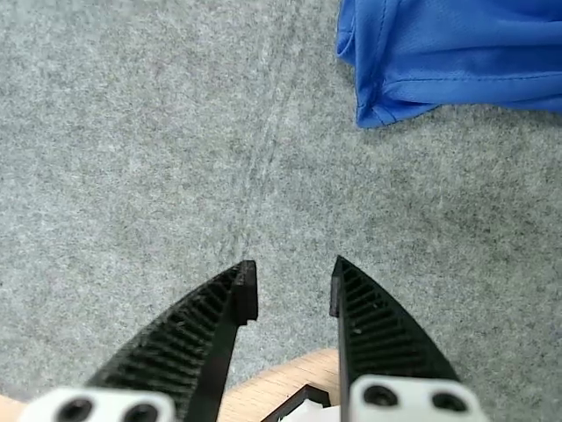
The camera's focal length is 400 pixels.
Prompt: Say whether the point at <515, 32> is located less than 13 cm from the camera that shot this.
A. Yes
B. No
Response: B

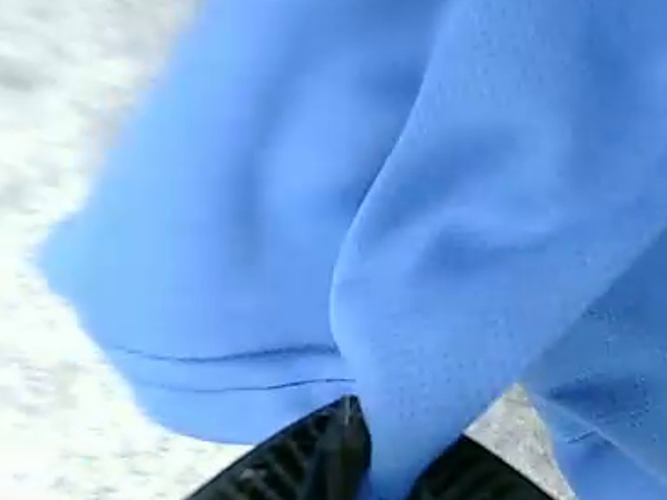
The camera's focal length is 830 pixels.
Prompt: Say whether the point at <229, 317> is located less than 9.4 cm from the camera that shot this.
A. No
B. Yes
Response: A

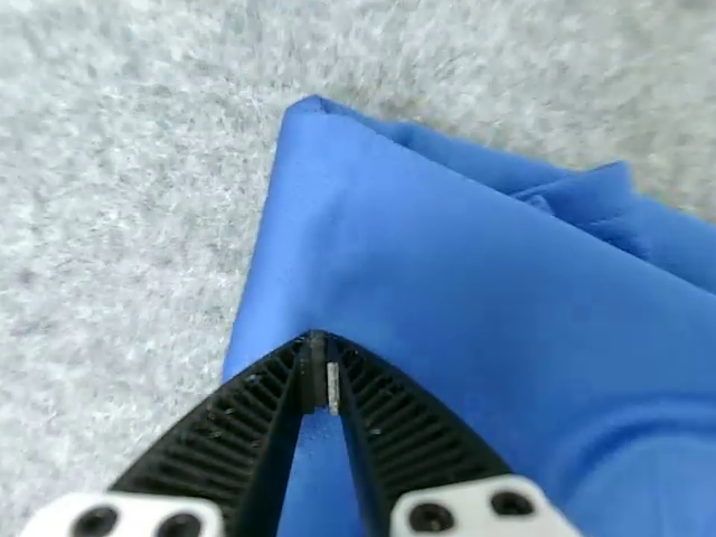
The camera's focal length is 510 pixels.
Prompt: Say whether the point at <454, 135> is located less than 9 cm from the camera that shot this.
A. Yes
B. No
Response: B

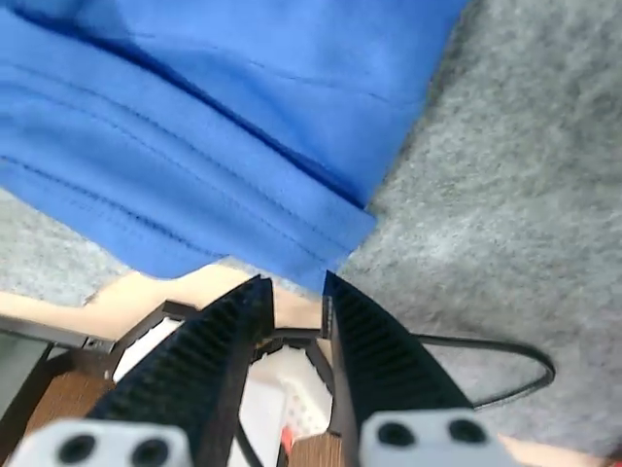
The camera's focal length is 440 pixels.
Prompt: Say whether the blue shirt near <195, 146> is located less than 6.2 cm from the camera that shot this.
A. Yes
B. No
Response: B

